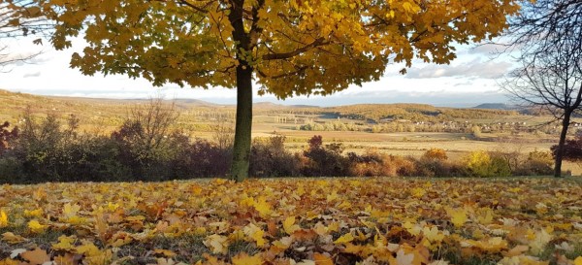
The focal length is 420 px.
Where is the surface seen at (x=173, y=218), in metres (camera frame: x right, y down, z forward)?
(-0.83, 0.61, 2.96)

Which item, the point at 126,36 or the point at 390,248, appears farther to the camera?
the point at 126,36

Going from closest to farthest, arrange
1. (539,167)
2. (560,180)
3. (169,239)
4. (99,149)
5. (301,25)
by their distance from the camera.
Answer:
(169,239), (301,25), (560,180), (99,149), (539,167)

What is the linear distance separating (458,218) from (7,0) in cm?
580

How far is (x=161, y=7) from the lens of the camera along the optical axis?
8.01 meters

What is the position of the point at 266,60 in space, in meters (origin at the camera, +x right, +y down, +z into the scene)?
(-0.54, -1.58, 9.22)

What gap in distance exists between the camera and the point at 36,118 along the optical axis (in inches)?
731

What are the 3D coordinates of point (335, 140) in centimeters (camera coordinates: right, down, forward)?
(249, 44, 2364)

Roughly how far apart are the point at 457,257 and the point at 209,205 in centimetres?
259

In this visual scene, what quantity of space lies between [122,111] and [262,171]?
281 inches

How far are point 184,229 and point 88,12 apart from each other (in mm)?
4194

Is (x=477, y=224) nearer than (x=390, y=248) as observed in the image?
No

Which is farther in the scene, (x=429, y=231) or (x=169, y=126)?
(x=169, y=126)

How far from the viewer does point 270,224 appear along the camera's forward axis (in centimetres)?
259

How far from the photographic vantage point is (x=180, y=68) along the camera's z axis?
7.96m

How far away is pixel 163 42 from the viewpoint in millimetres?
7785

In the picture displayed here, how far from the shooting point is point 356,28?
637 centimetres

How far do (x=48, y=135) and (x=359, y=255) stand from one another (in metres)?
18.6

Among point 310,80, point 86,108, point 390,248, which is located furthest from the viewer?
point 86,108

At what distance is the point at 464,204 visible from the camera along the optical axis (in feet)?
13.8

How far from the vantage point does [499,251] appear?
2084 mm

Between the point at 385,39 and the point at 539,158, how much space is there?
2283 cm

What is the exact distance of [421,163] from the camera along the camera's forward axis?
22.9 metres
